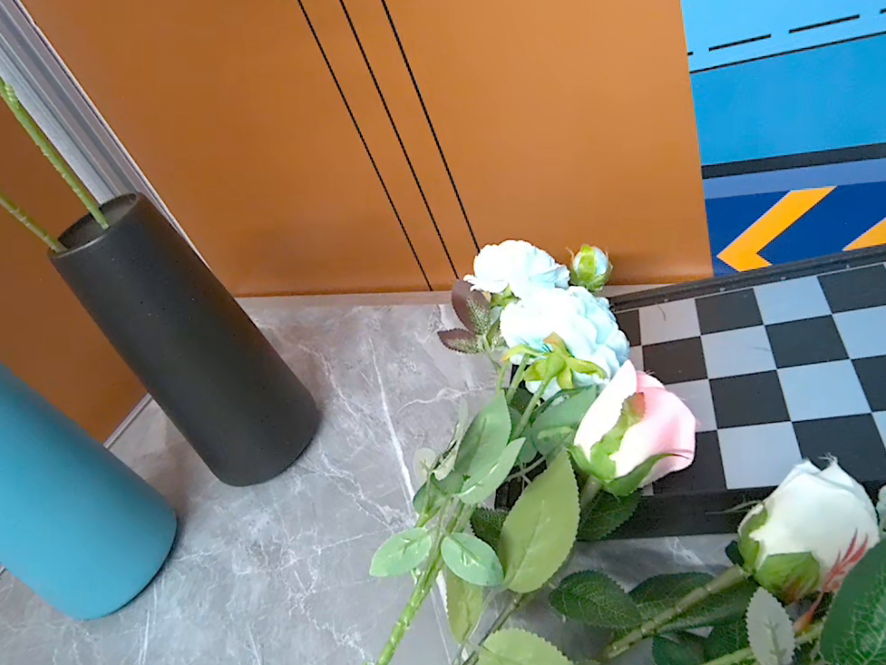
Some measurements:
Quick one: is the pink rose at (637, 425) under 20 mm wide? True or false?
false
